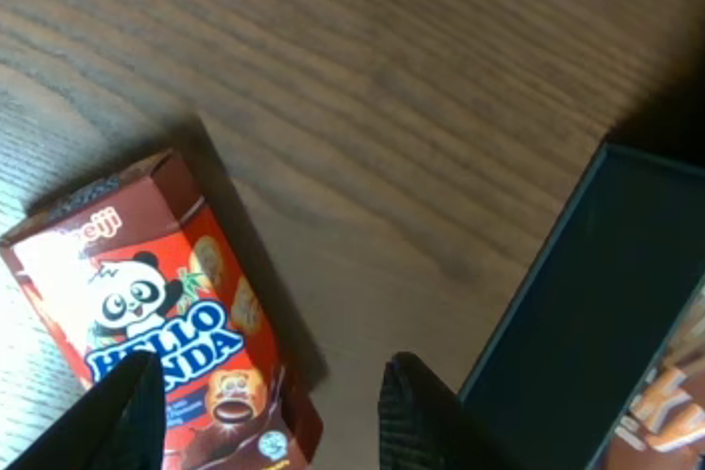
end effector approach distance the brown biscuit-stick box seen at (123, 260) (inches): 5.0
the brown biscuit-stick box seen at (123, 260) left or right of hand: left
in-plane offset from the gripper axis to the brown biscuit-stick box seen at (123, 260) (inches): left: 2.1; down: 2.7
